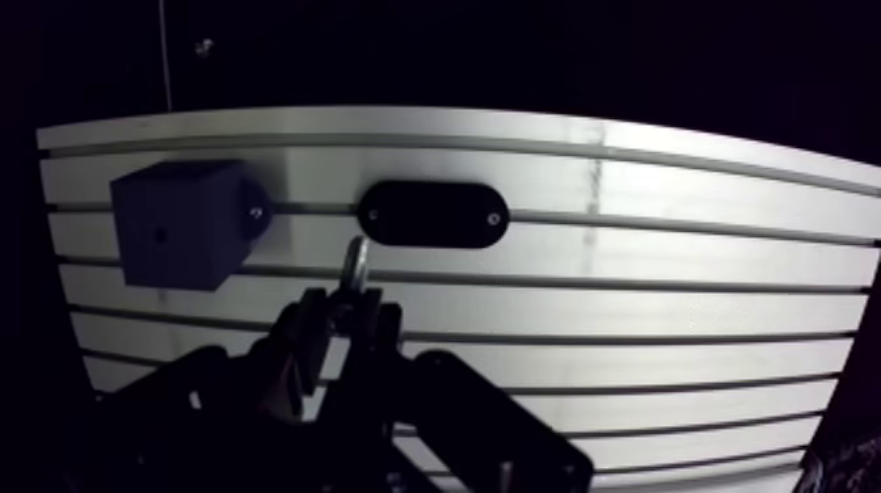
1. Does a rightward nudge carry the dark blue block @ (x=190, y=209) away from the centre or toward the centre of the image?
toward the centre
2. Of right or left, which half of the picture contains the dark blue block @ (x=190, y=209)?
left
